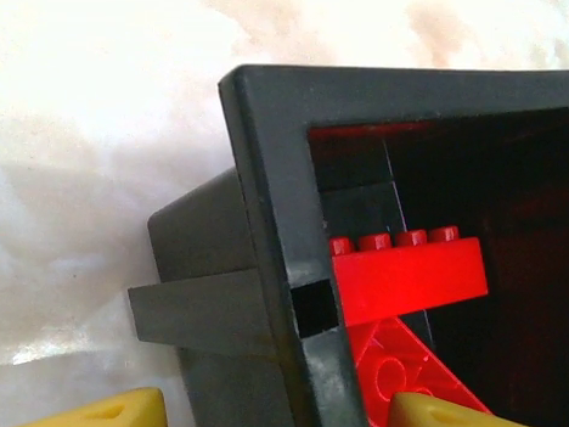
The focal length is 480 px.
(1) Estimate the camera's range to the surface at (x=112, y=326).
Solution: That's 4.9 inches.
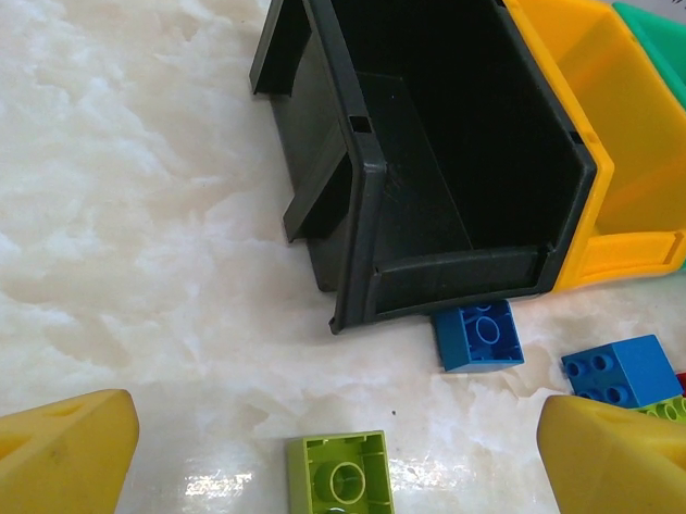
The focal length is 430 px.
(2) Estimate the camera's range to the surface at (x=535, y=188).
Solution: That's 8.2 inches.
